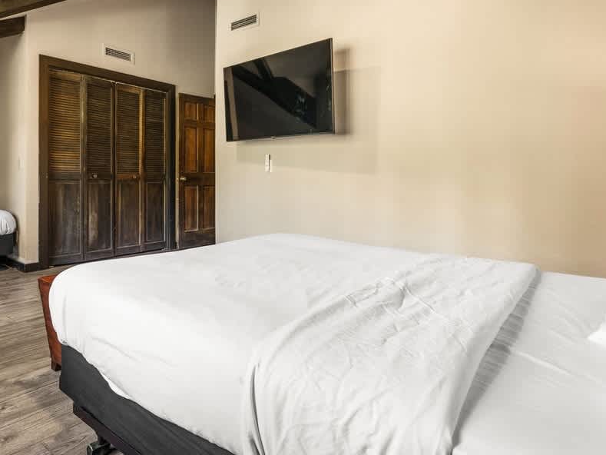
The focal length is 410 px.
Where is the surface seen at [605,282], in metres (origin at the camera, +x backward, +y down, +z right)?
(-1.77, 0.21, 1.17)

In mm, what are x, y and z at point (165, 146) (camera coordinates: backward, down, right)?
(-5378, -1108, -1897)

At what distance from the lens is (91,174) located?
4512 mm

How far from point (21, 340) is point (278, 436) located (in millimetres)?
2335

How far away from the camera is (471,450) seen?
0.67 meters

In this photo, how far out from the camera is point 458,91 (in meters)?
2.92

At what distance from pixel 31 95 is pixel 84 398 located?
3.78 metres

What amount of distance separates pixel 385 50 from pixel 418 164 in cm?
91

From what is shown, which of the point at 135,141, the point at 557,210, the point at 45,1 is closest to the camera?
the point at 557,210

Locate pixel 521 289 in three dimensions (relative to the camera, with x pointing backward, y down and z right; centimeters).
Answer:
(-148, 21, 72)

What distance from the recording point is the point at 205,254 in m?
1.85

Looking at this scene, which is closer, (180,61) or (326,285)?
(326,285)

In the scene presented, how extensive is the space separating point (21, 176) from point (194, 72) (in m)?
2.78

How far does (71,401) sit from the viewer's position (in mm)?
1798

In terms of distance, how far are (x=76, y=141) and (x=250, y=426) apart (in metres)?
4.50

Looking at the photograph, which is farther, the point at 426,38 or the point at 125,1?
the point at 125,1

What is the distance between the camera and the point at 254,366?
0.85m

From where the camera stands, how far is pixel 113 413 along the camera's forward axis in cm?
128

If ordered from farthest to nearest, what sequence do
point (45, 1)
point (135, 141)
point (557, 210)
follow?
point (135, 141) > point (45, 1) > point (557, 210)

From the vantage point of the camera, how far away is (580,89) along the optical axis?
2572 millimetres

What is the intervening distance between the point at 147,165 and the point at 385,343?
4897 millimetres

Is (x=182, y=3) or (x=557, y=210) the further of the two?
(x=182, y=3)

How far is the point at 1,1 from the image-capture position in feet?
10.5
